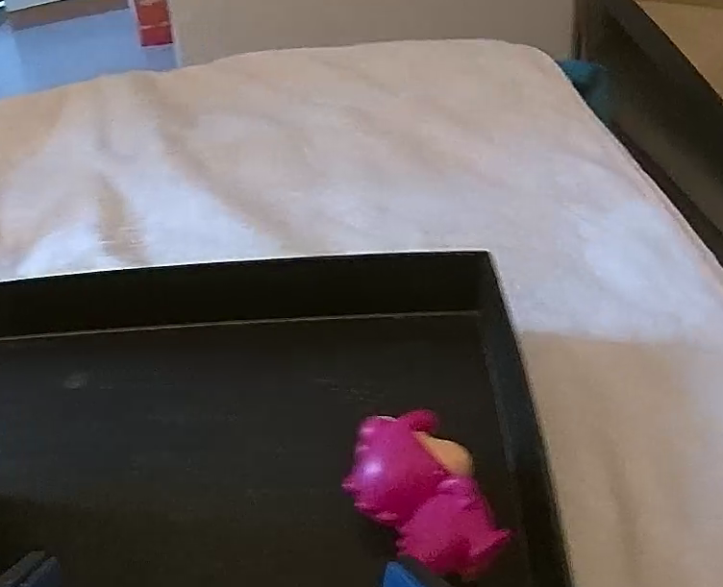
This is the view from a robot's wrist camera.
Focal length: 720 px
Which sits in front relative to the camera, point 626,90 or point 577,255?
Answer: Point 577,255
Hey, which is nearer the camera, point 304,279 or point 257,78?
Answer: Point 304,279
Range to point 666,335?
Answer: 12.4 in
Is point 356,457 further back in the scene than point 186,137? True or false?
Answer: False
